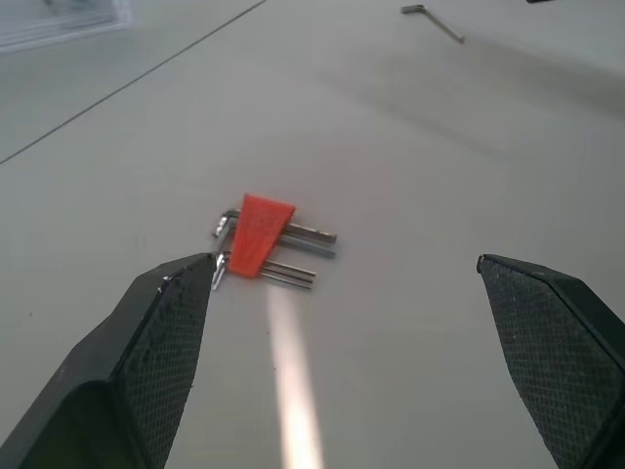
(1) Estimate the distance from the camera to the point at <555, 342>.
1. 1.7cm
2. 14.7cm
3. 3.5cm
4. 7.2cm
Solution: 4
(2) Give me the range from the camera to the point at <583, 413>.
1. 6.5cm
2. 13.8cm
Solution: 1
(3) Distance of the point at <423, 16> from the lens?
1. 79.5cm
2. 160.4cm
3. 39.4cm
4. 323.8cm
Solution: 3
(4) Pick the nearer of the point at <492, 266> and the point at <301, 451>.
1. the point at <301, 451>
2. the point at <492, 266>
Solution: 2
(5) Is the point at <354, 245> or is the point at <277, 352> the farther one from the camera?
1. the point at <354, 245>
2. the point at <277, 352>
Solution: 1
